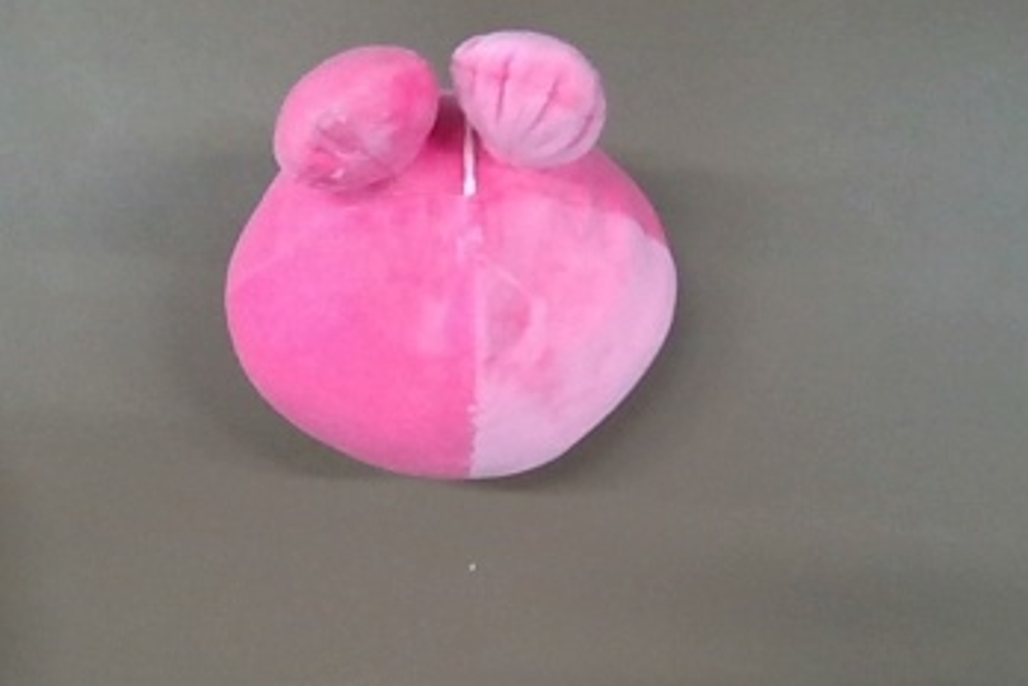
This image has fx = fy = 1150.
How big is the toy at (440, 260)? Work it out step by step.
True span ≈ 17.8 cm
Edges: (230, 284), (661, 236)
Span in pixels = √((661 - 230)² + (284 - 236)²) = 434 px
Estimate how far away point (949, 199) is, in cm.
54.9
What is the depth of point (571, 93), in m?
0.379
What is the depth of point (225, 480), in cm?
57.2
